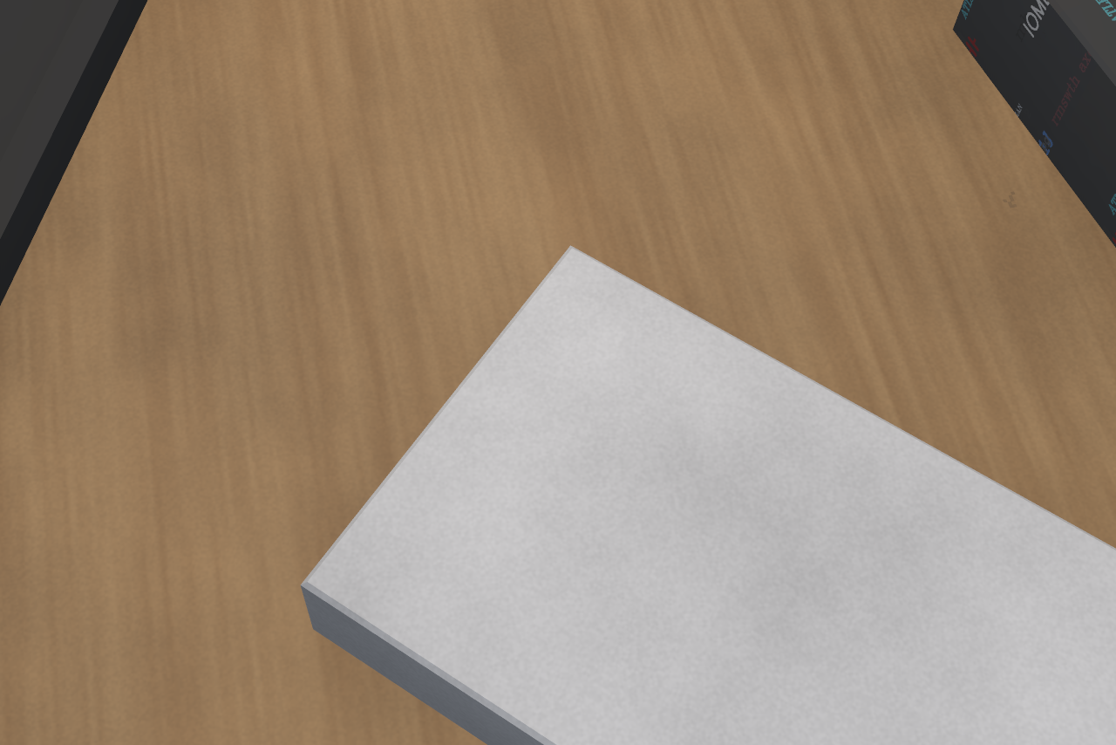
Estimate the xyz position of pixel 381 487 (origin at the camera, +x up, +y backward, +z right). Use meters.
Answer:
(-0.018, -0.236, -0.028)

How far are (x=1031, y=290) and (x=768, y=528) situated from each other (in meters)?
0.085

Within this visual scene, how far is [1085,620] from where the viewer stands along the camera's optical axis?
0.752 ft

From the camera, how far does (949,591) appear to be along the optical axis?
231mm

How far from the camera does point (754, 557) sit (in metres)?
0.232

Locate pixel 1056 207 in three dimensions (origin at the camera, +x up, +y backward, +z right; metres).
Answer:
(0.032, -0.294, 0.098)

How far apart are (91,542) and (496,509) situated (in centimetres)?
7.1

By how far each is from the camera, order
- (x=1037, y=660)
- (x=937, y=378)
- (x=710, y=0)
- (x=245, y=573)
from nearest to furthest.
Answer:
1. (x=1037, y=660)
2. (x=245, y=573)
3. (x=937, y=378)
4. (x=710, y=0)

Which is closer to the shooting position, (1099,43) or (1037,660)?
(1037,660)

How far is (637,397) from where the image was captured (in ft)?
0.806

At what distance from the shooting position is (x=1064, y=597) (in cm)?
23.1

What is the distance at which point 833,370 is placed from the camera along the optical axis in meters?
0.274

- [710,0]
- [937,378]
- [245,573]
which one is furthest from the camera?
[710,0]

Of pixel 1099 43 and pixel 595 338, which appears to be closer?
pixel 595 338

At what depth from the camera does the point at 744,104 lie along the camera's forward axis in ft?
0.998

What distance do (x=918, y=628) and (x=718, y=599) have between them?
0.030 metres

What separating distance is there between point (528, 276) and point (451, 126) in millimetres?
39

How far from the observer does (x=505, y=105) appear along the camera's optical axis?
11.87 inches

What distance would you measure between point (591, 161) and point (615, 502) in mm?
86

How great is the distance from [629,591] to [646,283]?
7.3 cm

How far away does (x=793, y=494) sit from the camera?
0.780 feet

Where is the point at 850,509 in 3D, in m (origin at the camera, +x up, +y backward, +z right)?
(-0.022, -0.237, 0.046)
